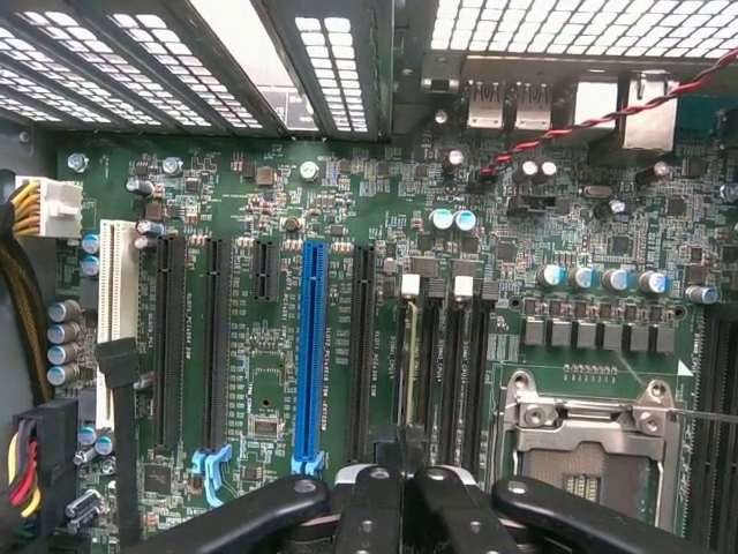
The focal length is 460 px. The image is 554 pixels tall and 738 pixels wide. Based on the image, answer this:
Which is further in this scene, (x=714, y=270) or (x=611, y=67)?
(x=714, y=270)

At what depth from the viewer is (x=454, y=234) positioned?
18.8 centimetres

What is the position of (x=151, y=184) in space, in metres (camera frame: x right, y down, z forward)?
(-0.092, -0.042, 0.193)

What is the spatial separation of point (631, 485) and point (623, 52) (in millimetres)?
166

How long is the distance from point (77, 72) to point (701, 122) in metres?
0.220

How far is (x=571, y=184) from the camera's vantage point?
0.185 m

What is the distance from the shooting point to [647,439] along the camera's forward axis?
18.2 centimetres

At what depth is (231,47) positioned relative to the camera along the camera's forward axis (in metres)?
0.110

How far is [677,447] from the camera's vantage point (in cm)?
18.5

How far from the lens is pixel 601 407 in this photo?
0.184m

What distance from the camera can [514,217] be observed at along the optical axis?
0.611 ft

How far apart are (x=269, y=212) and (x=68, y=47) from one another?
9.0 cm

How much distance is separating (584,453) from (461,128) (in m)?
0.142

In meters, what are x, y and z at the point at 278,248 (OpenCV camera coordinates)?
(-0.037, -0.014, 0.190)

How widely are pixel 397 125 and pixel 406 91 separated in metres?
0.014

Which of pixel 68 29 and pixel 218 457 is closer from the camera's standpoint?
pixel 68 29

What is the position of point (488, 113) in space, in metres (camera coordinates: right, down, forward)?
(0.045, -0.063, 0.170)

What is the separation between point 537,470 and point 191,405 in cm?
15.0

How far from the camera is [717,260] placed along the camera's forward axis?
0.183 m

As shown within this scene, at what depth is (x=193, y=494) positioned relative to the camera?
0.199 m

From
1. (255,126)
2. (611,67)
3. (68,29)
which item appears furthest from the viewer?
(255,126)

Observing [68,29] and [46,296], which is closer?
[68,29]

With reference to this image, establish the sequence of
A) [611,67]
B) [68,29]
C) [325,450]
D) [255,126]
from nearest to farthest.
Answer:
1. [68,29]
2. [611,67]
3. [255,126]
4. [325,450]
